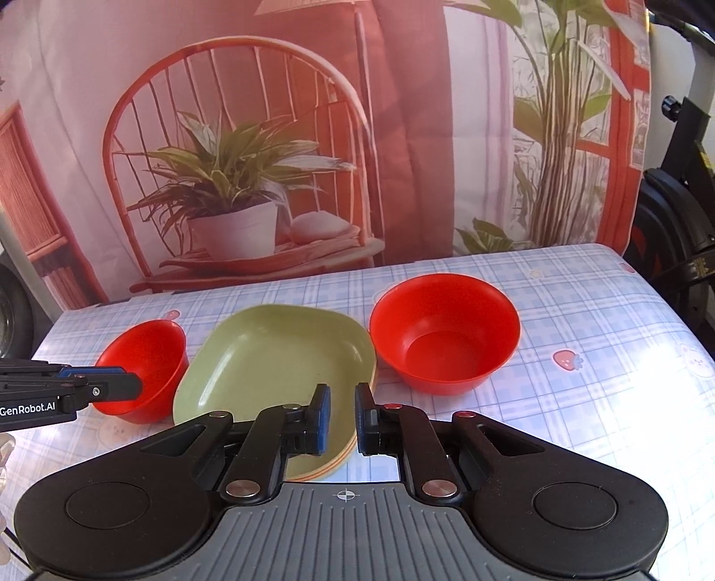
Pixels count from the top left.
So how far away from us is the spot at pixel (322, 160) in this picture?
423 millimetres
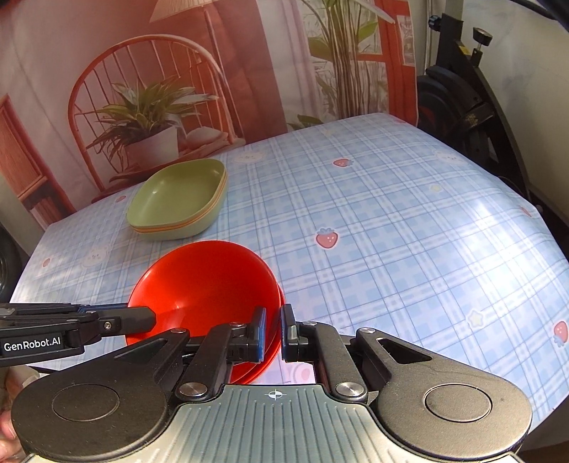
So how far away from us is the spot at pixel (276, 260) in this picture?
295 millimetres
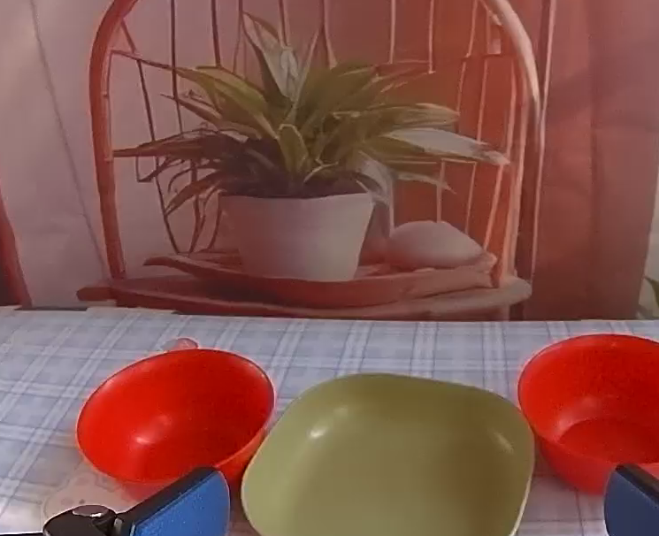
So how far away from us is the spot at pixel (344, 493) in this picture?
356 millimetres
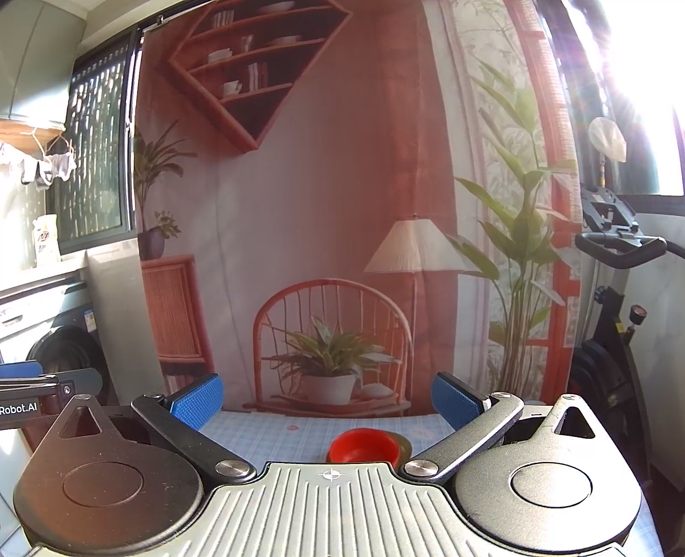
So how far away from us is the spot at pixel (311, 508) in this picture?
47 millimetres
